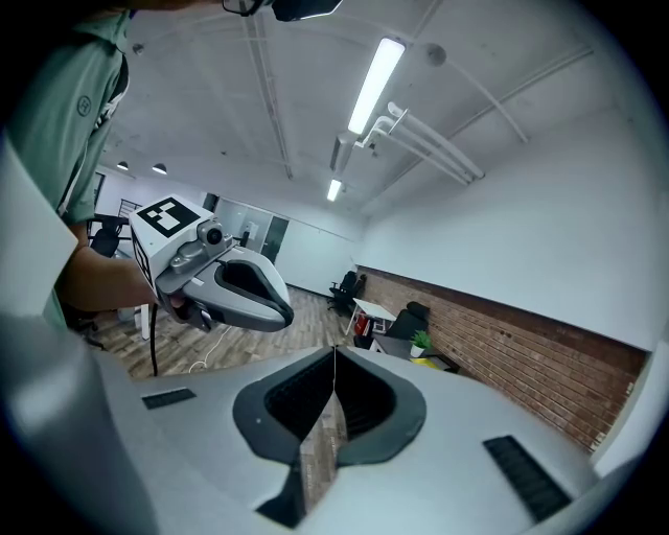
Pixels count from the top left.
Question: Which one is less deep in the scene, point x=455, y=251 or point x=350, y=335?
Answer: point x=455, y=251

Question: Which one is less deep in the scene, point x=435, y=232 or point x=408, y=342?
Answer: point x=408, y=342

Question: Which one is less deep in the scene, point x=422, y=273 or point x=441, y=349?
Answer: point x=441, y=349

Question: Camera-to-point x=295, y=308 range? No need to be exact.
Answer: I'd estimate 3.4 m.

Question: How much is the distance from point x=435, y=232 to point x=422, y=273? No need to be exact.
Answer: That's roughly 0.6 m.

